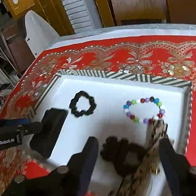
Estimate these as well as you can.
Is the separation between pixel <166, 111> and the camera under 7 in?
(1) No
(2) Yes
1
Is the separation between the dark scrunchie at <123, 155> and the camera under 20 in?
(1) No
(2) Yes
2
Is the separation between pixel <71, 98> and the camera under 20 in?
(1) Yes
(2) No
1
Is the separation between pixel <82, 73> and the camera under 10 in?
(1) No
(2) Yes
1
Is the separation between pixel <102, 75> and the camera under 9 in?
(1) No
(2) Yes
1
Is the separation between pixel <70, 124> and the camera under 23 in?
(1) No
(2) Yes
2
